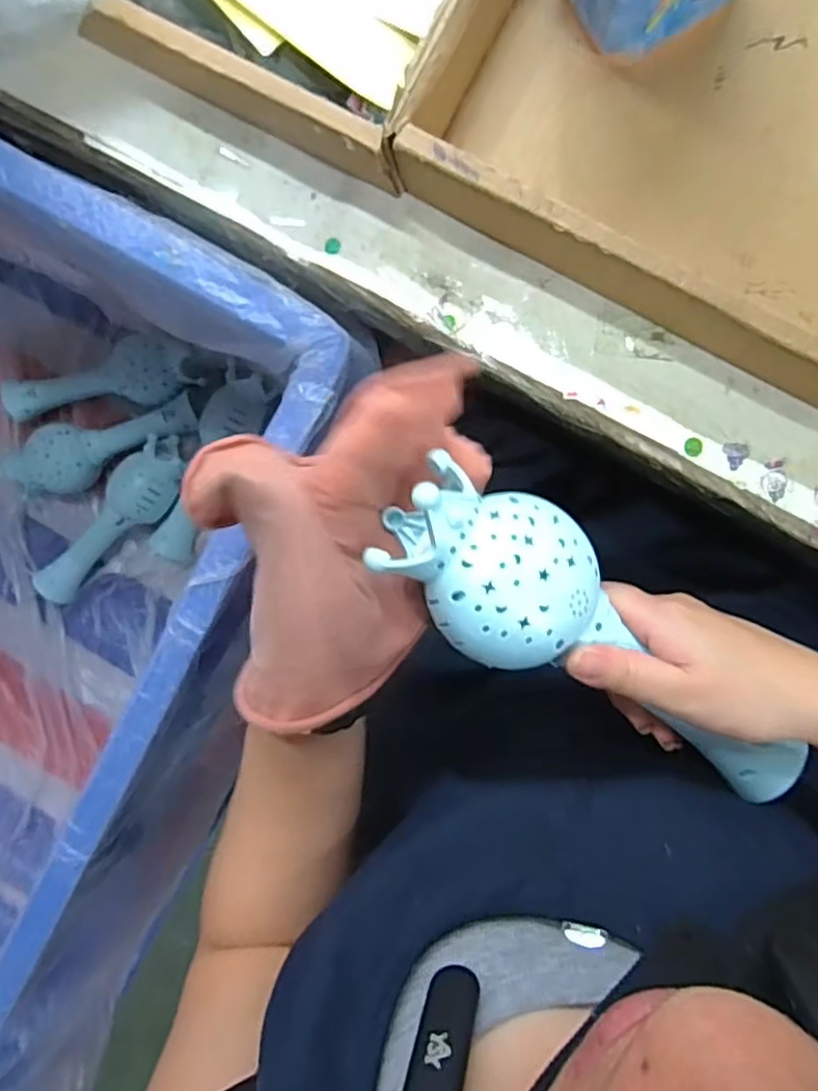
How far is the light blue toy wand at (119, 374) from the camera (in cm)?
76.6
